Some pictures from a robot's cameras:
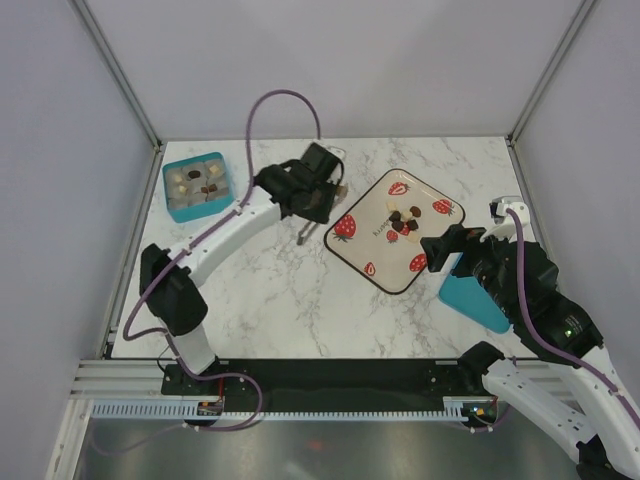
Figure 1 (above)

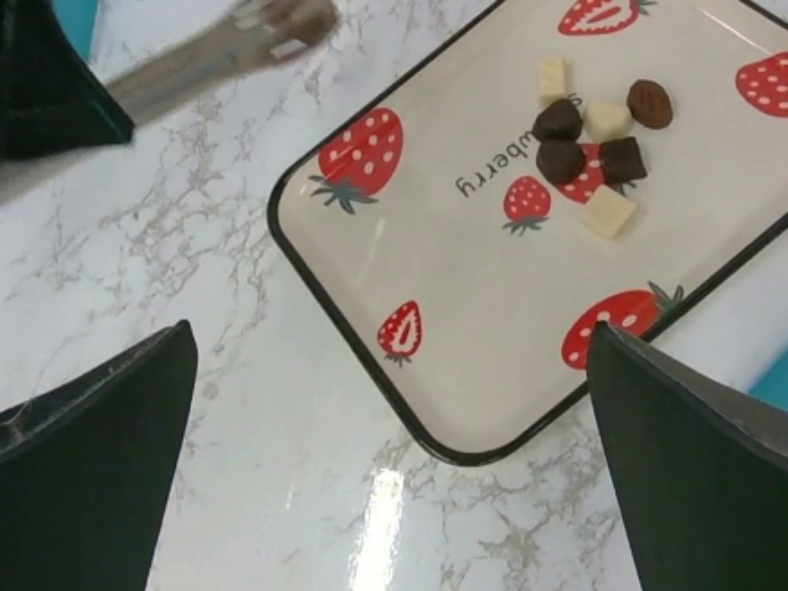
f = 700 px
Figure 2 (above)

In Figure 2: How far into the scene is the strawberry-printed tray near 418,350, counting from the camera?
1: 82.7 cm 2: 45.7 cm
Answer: 2: 45.7 cm
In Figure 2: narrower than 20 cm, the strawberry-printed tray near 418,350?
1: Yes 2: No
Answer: 2: No
